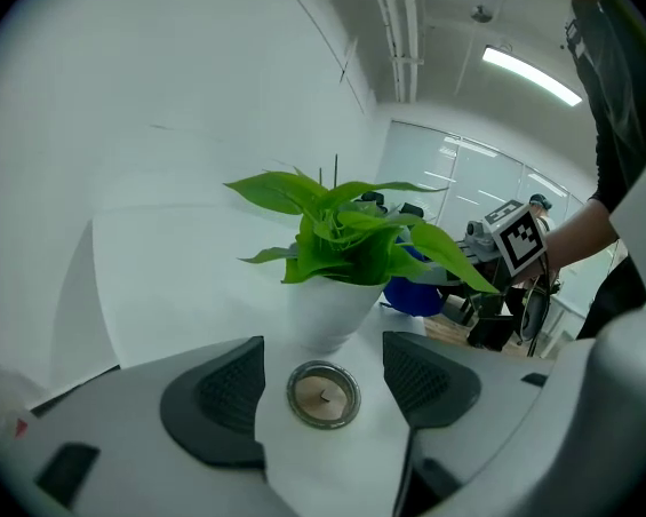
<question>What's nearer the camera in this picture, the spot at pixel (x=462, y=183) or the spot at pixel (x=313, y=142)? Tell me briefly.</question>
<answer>Going with the spot at pixel (x=313, y=142).</answer>
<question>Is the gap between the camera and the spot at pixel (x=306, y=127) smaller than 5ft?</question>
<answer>Yes.</answer>
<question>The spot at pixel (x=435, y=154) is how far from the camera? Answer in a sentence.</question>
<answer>It's 6.1ft away.</answer>
